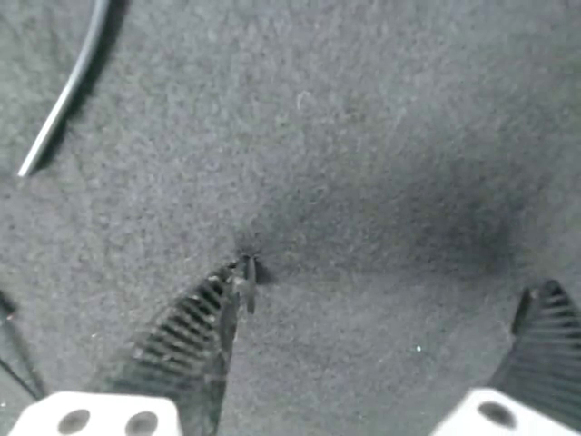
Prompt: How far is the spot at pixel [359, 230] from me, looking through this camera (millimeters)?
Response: 109 millimeters.

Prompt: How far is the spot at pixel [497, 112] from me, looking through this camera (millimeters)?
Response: 94 millimeters.

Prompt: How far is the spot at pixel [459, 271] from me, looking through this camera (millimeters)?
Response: 113 millimeters.

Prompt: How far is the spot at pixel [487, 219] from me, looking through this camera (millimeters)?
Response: 106 millimeters.

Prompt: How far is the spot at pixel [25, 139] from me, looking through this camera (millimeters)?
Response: 100 millimeters.

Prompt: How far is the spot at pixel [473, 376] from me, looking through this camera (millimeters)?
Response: 132 millimeters.

